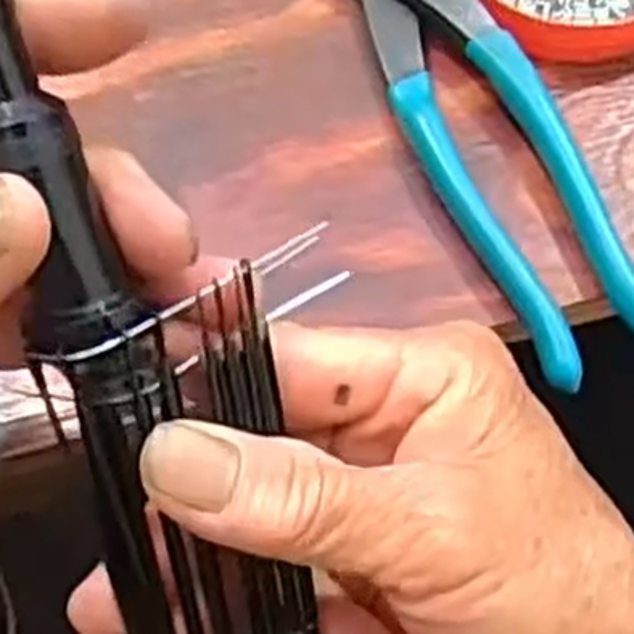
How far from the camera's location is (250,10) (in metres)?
0.358

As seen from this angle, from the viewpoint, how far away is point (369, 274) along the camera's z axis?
316 millimetres

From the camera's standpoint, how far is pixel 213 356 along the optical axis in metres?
0.226

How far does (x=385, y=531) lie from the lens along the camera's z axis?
0.212 meters

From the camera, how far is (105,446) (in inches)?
8.60

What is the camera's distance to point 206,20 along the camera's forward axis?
356mm

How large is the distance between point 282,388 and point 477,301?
0.095 m

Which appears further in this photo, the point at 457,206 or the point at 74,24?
the point at 457,206

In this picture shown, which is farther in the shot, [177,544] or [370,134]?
[370,134]

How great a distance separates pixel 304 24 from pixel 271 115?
0.108 feet

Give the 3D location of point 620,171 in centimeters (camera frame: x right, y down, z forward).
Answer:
(8.8, -4.2, 32.9)

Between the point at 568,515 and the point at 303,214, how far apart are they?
136 millimetres

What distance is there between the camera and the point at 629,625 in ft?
0.724

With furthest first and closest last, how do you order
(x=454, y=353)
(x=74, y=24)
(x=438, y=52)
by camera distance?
1. (x=438, y=52)
2. (x=454, y=353)
3. (x=74, y=24)

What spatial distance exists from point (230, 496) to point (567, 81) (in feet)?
0.620

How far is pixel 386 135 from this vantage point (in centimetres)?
33.6

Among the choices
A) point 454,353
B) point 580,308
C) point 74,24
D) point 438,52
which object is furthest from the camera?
point 438,52

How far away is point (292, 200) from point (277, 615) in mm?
131

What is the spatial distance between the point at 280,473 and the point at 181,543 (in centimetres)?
2.8

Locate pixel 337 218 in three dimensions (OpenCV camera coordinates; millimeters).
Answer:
(6, -28, 326)

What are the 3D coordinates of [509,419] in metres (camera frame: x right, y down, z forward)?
(0.040, 0.021, 0.233)

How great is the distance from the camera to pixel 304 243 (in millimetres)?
321

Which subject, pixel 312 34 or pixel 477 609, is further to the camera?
pixel 312 34
